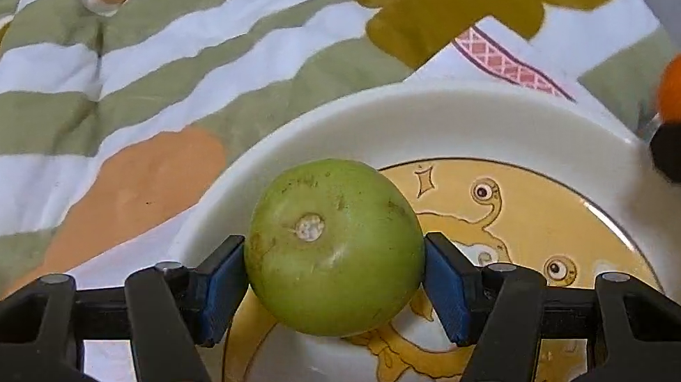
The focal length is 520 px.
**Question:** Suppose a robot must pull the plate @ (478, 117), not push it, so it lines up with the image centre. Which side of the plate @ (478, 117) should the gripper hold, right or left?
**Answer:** Left

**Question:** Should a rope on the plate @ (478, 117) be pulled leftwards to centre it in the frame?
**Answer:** Yes

